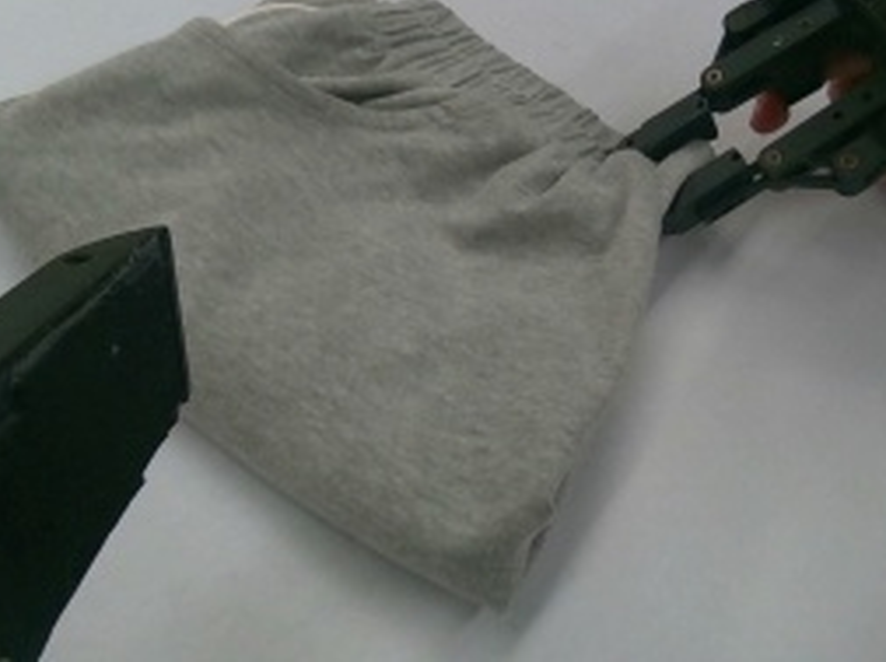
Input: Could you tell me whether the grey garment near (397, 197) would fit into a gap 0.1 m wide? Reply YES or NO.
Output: NO
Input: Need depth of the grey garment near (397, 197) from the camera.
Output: The grey garment near (397, 197) has a depth from the camera of 263 mm.
